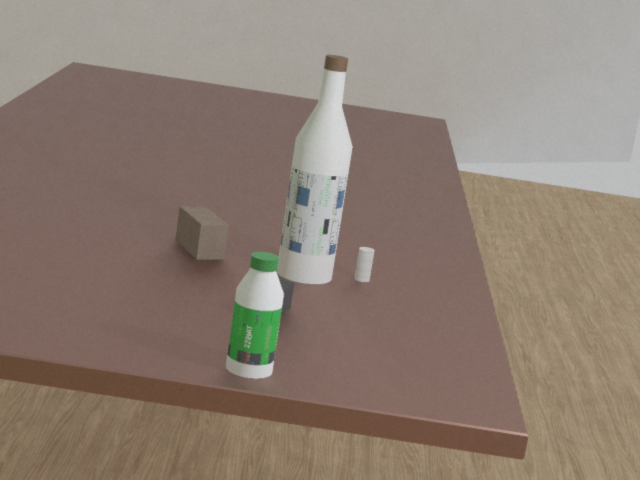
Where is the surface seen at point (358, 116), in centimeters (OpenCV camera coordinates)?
(8.8, -28.2, 311.5)

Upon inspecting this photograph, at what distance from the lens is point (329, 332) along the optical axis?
1.65 meters

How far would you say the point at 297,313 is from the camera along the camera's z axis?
5.580 feet

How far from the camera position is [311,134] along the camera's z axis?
1.78 meters

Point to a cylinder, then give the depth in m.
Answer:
(364, 264), 1.865 m

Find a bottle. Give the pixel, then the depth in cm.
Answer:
(256,319), 145.1 cm

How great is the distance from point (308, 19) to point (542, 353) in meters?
2.25

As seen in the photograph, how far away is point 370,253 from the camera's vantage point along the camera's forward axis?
1.86 meters

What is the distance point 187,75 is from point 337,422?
4.11 m

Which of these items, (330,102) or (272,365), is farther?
(330,102)

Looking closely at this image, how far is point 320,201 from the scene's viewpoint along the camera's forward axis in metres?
1.80

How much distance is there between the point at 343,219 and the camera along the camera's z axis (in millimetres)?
2187

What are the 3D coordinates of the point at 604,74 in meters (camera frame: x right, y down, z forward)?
(1.424, -0.829, 6.830)

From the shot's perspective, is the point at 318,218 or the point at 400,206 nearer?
the point at 318,218

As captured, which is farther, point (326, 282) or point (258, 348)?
point (326, 282)

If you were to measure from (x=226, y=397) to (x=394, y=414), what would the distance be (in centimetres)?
17.7

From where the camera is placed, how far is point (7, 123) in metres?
2.50

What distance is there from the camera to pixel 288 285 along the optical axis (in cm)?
169.4

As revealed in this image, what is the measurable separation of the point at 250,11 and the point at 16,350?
4.19 metres
